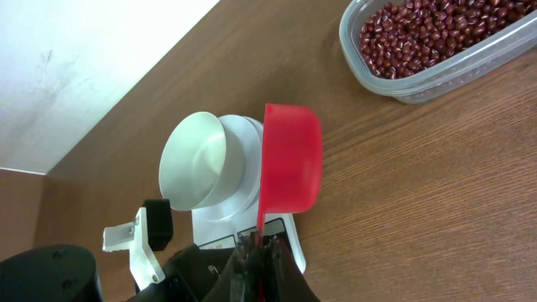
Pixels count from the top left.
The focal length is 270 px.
how far left right up down to get on the scoop at column 291, row 154
Options: right 0.9 cm, then down 2.9 cm | right 0.9 cm, then up 2.9 cm
Answer:
right 0.9 cm, then up 2.9 cm
how far in front of the tool tip is the scoop at column 291, row 154, along the approach
Answer:
1.8 cm
